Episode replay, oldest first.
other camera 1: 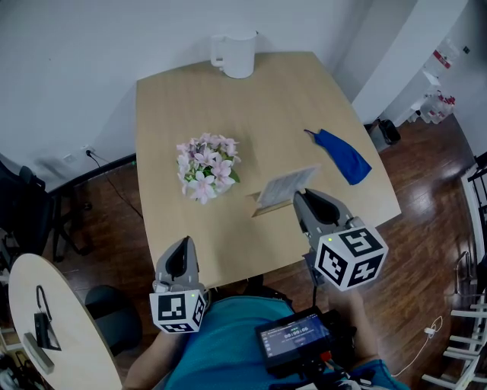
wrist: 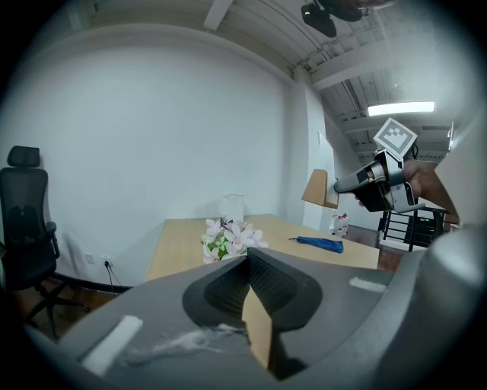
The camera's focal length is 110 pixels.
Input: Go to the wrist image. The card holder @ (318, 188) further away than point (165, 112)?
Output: nope
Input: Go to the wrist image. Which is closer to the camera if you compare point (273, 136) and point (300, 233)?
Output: point (300, 233)
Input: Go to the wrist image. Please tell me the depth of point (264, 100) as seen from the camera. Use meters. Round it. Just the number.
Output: 1.07
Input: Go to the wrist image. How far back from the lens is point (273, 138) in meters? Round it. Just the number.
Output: 1.17
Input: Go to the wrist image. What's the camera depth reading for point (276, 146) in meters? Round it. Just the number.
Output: 1.20
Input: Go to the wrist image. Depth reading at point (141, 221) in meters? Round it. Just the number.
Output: 0.66
